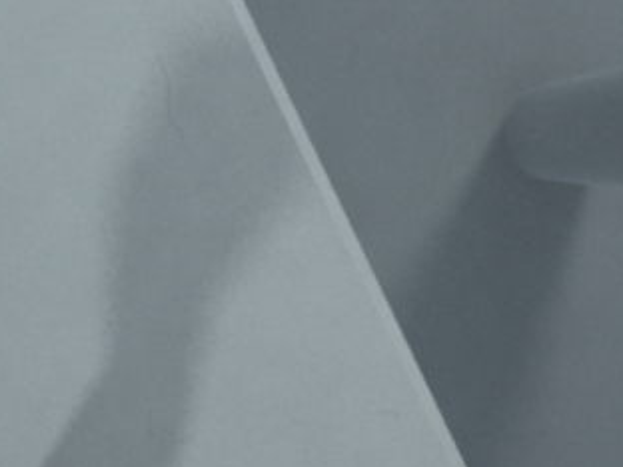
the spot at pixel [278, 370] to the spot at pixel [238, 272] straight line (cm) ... 1.6
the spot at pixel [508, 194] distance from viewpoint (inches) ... 36.2
